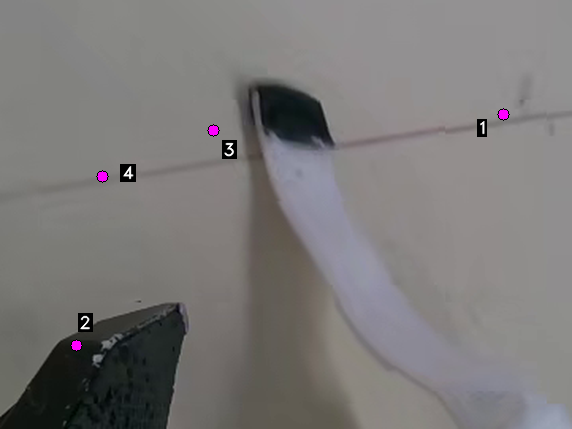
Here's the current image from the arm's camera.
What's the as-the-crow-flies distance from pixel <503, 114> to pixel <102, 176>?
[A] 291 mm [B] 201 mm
B
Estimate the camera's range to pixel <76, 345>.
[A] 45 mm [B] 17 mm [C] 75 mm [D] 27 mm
C
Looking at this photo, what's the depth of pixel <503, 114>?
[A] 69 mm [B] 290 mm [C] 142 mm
B
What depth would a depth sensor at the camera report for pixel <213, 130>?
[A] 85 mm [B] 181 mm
B
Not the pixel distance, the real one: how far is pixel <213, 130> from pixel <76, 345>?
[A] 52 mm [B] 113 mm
B
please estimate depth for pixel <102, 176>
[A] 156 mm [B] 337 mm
A
